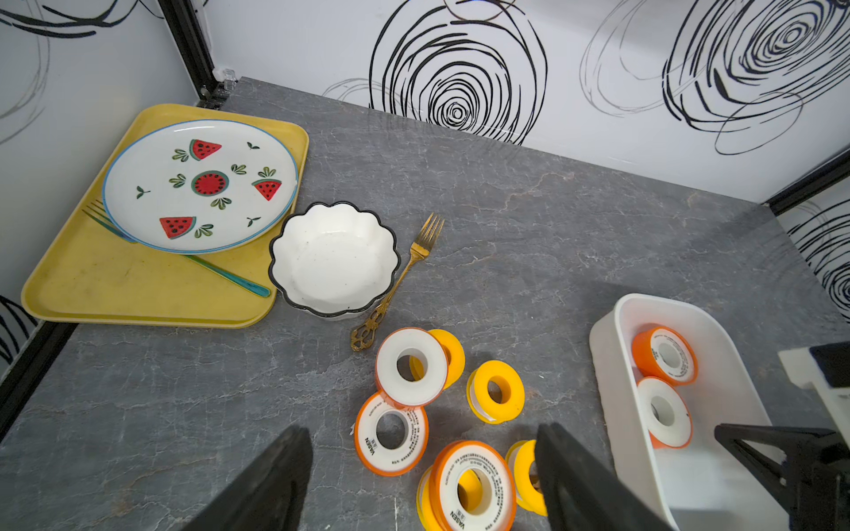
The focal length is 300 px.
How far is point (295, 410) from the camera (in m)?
0.29
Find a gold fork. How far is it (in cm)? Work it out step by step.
Pixel: (423, 244)
Edges: (353, 350), (442, 218)
Size in pixels = √((442 - 353)² + (350 - 218)²) = 159 px
Actual size ≈ 21.8 cm
Depth = focal length × actual size / size in pixels = 300 × 21.8 / 159 = 41.1 cm
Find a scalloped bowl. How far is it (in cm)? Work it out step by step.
Pixel: (334, 255)
Edges: (312, 313), (354, 205)
Size in pixels = √((354 - 312)² + (313 - 205)²) = 116 px
Actual size ≈ 13.1 cm
Depth = focal length × actual size / size in pixels = 300 × 13.1 / 116 = 33.9 cm
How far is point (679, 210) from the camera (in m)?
0.58
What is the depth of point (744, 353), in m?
0.44
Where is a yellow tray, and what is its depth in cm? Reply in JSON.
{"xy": [98, 279], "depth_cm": 30.8}
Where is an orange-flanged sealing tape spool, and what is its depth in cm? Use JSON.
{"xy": [662, 352], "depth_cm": 38.3}
